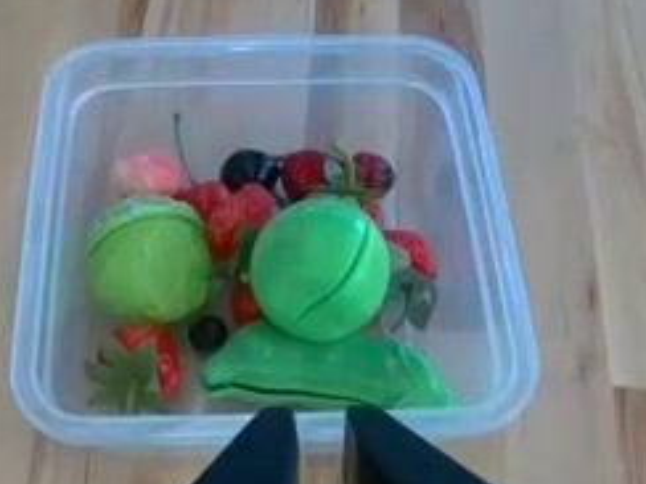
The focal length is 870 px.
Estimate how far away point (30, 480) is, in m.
0.323
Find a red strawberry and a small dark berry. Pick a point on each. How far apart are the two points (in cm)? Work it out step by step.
Red strawberry: pixel (136, 371), depth ~ 33.6 cm
Small dark berry: pixel (207, 334), depth ~ 33.9 cm
Offset in the image plane ~ 3.1 cm
Depth offset = 33.9 - 33.6 = 0.3 cm
Distance = sqrt(offset in the image plane**2 + depth offset**2) = sqrt(3.1**2 + 0.3**2) = 3.1 cm
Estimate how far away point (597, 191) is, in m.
0.391
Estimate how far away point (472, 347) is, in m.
0.346
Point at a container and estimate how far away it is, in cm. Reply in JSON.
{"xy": [276, 93], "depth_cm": 41.7}
